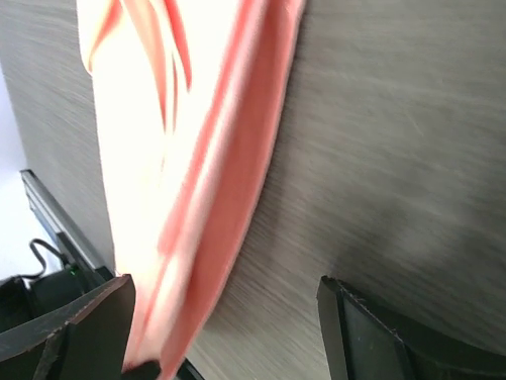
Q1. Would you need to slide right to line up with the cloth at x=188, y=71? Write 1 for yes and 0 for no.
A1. 0

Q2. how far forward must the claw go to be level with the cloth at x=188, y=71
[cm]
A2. 8.4 centimeters

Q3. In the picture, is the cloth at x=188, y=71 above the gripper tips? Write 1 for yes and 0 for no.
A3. 1

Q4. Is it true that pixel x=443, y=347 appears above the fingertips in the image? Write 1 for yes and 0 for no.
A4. 0

